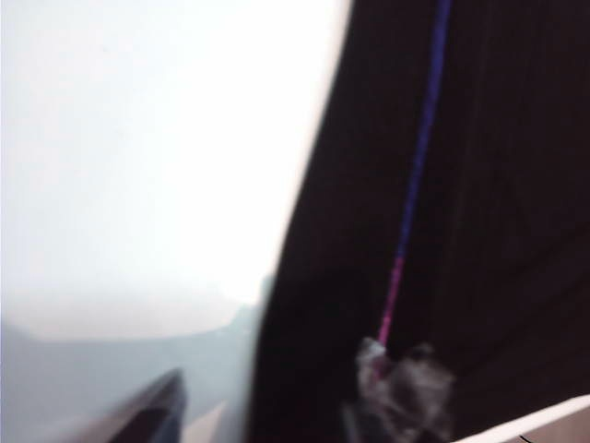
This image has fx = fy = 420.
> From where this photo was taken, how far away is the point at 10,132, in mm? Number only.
79
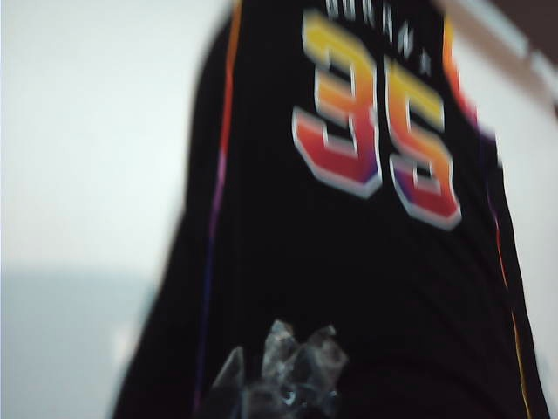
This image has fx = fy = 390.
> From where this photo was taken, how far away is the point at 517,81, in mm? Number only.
685
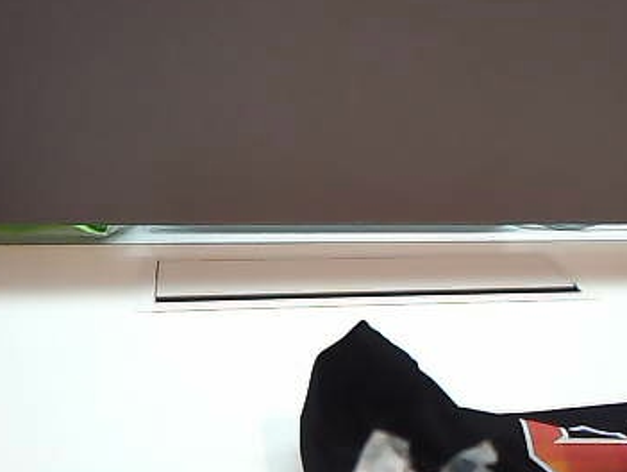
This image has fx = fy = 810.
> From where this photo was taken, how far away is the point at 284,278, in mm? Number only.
710
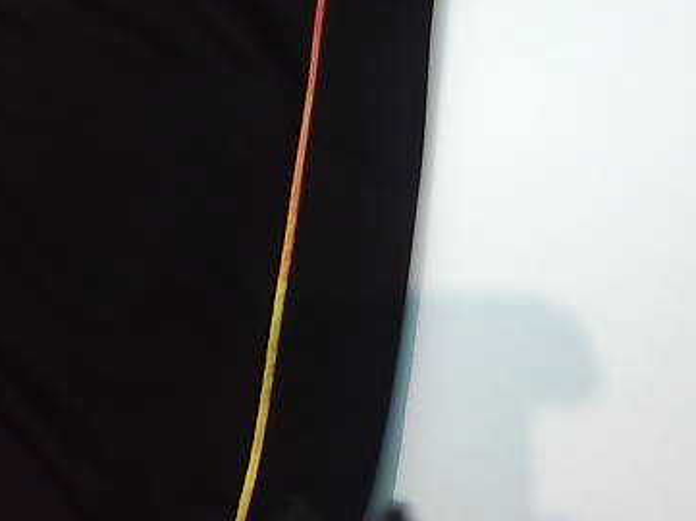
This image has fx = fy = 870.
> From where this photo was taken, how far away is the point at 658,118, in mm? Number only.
226
